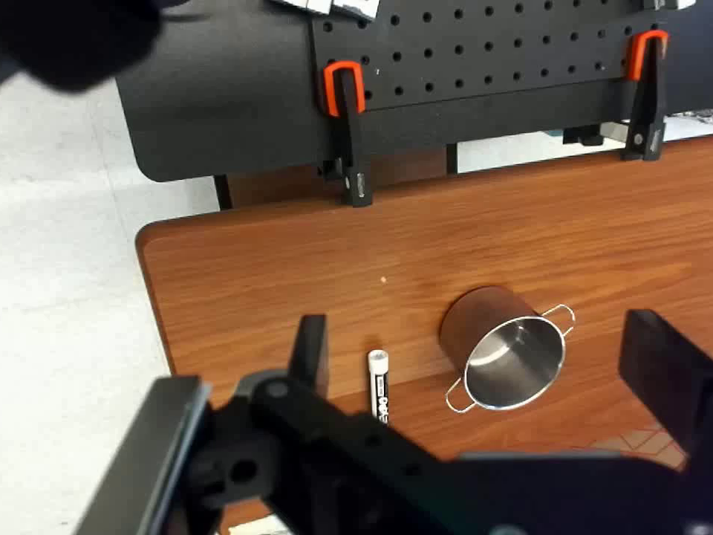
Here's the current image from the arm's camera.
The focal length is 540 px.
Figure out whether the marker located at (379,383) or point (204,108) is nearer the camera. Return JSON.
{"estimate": "point (204,108)"}
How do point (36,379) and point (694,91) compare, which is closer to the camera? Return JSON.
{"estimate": "point (694,91)"}
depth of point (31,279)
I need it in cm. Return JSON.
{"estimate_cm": 117.8}
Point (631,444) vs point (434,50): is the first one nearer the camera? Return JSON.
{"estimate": false}
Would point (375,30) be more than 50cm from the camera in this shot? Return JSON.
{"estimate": false}
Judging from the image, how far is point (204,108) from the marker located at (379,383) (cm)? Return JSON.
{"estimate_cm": 28.2}
